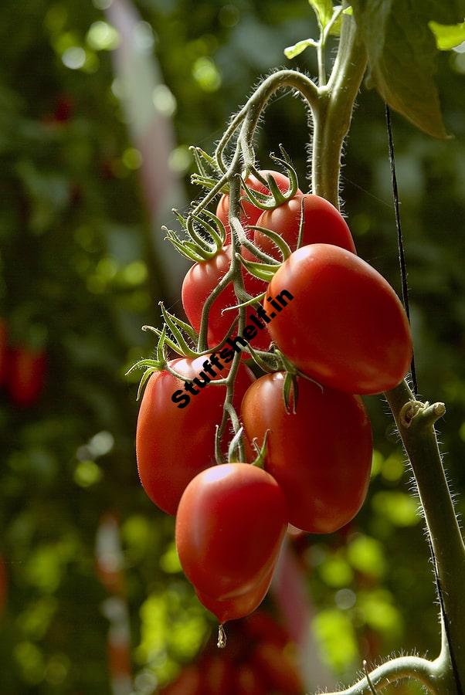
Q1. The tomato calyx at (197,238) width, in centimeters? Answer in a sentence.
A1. I'd say 3 centimetres.

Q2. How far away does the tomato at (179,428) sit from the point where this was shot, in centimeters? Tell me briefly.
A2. 55 centimetres.

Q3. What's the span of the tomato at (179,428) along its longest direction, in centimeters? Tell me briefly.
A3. Maybe 7 centimetres.

